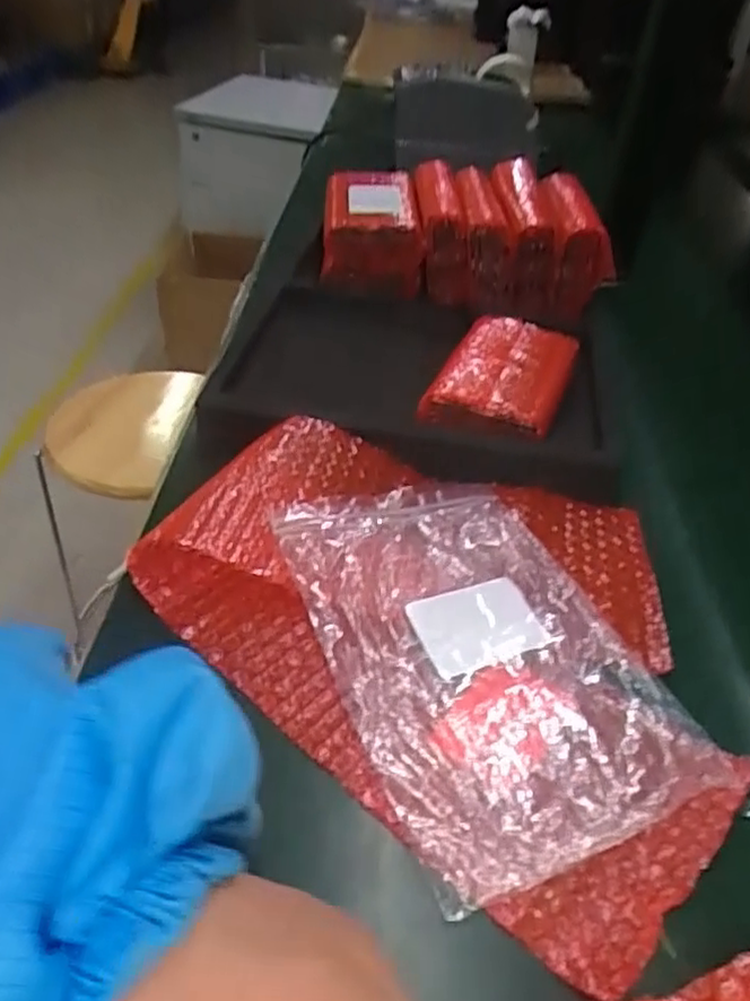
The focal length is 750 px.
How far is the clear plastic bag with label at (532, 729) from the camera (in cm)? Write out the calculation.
Endpoints: (398, 488), (591, 858)
Actual size ~ 22.4 cm
Size in the image = sqrt((591 - 398)**2 + (858 - 488)**2) = 417 px
Distance from the camera = focal length * actual size / size in the image = 750 * 22.4 / 417 = 40.3 cm
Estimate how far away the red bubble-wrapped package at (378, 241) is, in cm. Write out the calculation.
Endpoints: (372, 171), (372, 289)
Actual size ~ 11.6 cm
Size in the image = 289 - 171 = 118 px
Distance from the camera = focal length * actual size / size in the image = 750 * 11.6 / 118 = 73.7 cm
